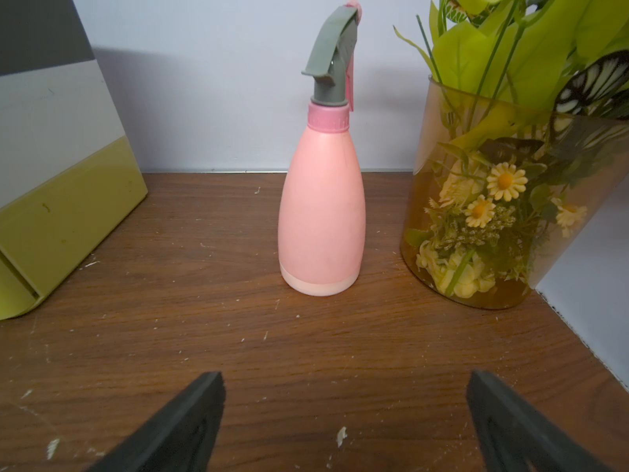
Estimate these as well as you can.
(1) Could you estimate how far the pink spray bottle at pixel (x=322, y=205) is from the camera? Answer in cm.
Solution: I'd say 20.5 centimetres.
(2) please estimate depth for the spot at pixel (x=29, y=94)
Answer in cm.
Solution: Approximately 22.8 centimetres.
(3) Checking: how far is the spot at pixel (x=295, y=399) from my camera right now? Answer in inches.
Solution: 7.2 inches from the camera.
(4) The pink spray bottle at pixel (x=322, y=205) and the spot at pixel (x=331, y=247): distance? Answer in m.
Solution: It comes to 0.037 metres.
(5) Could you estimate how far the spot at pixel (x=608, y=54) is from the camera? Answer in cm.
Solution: 13.2 centimetres or so.
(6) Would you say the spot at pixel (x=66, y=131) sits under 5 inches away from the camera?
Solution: no
